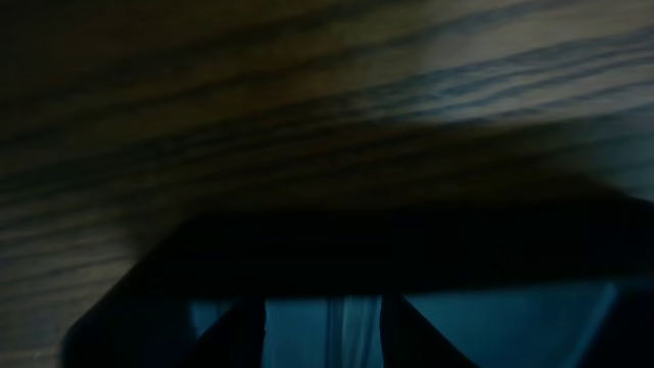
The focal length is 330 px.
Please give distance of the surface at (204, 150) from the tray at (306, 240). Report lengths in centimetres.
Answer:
approx. 3.9 centimetres
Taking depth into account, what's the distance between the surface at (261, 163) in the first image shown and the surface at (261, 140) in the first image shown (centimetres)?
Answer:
approx. 0.7 centimetres
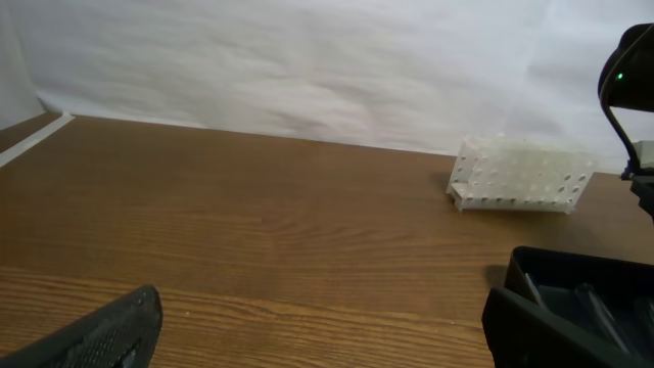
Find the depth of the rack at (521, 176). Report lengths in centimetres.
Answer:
approx. 44.3 centimetres
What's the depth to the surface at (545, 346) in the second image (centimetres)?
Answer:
approx. 6.9 centimetres
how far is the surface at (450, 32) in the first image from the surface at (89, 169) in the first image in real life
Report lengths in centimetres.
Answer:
approx. 10.7 centimetres
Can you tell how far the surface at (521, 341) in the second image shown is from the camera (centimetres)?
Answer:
approx. 7.7 centimetres
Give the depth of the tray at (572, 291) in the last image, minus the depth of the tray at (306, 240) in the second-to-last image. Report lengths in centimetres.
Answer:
24.9 centimetres
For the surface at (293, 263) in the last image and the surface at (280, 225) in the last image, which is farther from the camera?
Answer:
the surface at (280, 225) in the last image
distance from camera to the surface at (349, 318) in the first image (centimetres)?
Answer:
approx. 12.7 centimetres
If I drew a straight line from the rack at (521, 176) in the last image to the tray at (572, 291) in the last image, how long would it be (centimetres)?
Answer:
approx. 15.9 centimetres
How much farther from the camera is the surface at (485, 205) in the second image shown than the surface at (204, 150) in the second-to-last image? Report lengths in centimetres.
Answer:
37.4 centimetres
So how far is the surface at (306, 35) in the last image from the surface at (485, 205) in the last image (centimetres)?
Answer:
approx. 38.4 centimetres
